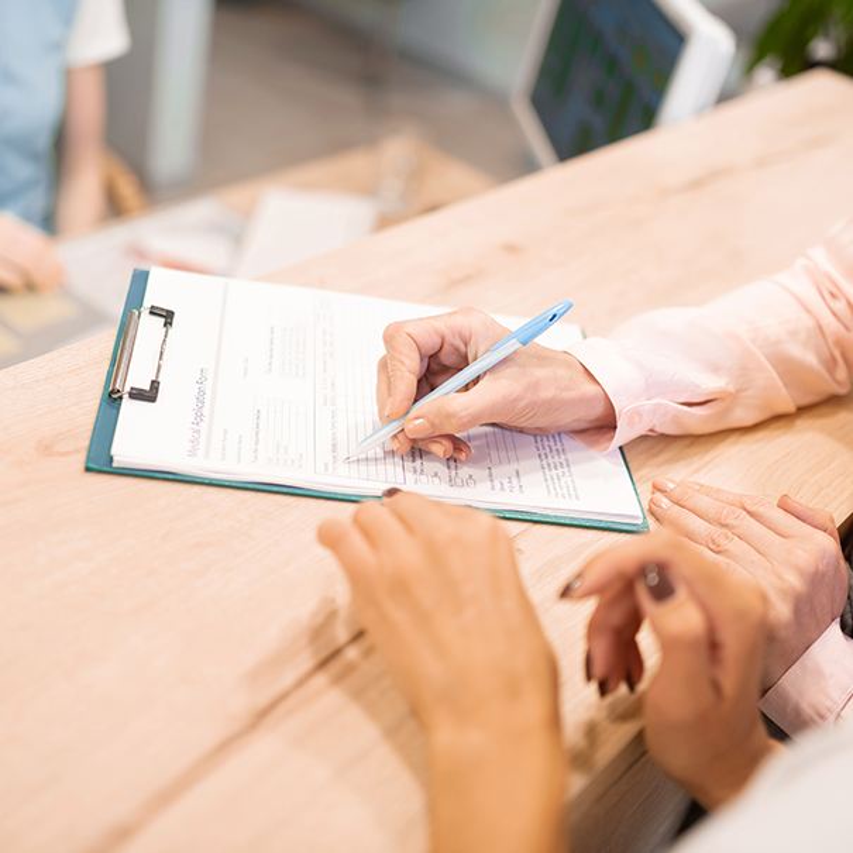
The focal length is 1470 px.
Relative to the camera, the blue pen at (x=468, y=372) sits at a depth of 30.1 in.
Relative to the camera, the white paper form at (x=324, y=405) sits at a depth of 30.8 in.
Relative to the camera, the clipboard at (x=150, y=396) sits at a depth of 29.7 in.
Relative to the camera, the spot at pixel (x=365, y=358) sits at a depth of 32.5 in.
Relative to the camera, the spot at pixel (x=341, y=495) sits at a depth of 29.0 in.
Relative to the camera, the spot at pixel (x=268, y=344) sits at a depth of 32.0 in.
